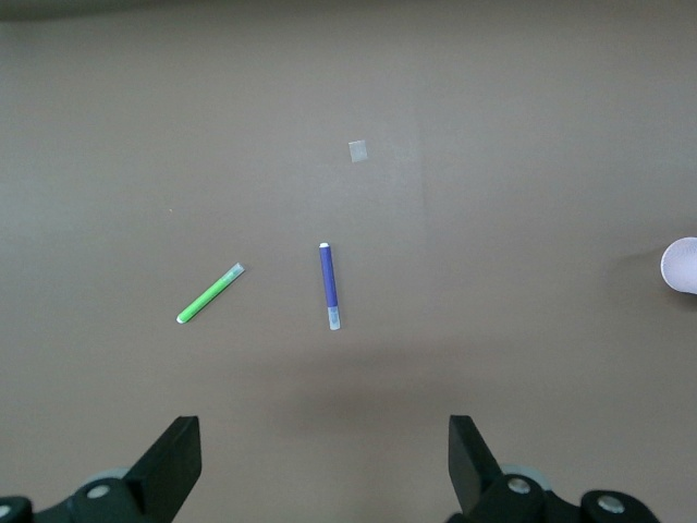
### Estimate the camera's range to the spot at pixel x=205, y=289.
659mm.

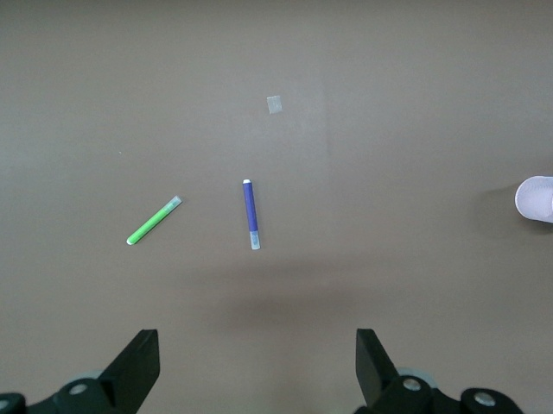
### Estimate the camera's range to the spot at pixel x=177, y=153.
627mm.

